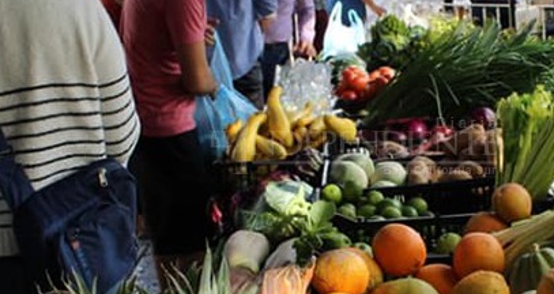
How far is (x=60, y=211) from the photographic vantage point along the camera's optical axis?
2.25 metres

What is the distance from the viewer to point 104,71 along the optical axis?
238 centimetres

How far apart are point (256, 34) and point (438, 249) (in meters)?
3.28

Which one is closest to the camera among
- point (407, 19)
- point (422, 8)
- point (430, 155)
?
point (430, 155)

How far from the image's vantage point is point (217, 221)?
4054 mm

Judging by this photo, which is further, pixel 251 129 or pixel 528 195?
pixel 251 129

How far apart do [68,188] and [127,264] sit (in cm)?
26

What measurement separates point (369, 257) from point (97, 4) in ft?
3.27

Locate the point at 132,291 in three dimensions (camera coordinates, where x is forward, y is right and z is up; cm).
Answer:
(182, -26, -26)

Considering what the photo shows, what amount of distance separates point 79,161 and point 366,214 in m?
1.20

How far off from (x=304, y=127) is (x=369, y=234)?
4.73 feet

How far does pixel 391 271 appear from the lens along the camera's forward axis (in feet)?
8.98

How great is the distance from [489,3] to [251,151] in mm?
7103

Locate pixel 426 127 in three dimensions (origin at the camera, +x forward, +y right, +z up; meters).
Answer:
(4.37, 0.66, 0.09)

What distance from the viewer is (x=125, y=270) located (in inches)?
95.4

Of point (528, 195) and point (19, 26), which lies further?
point (528, 195)

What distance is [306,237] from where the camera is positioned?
2.91 meters

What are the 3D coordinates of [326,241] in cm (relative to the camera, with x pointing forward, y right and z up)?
(292, 14, -28)

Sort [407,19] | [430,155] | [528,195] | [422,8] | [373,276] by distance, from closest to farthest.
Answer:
[373,276], [528,195], [430,155], [407,19], [422,8]

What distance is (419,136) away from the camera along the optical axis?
4258 millimetres

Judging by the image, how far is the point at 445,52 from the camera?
4589 millimetres

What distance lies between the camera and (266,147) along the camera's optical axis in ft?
13.8

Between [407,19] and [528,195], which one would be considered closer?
[528,195]
